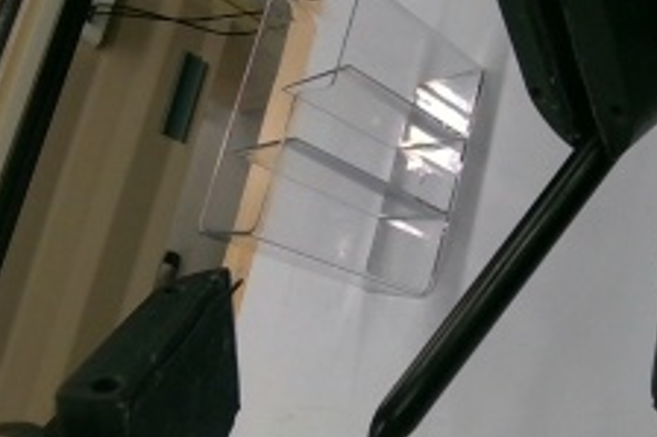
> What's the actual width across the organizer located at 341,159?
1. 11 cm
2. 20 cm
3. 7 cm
1
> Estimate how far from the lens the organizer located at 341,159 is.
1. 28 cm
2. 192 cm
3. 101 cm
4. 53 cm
1
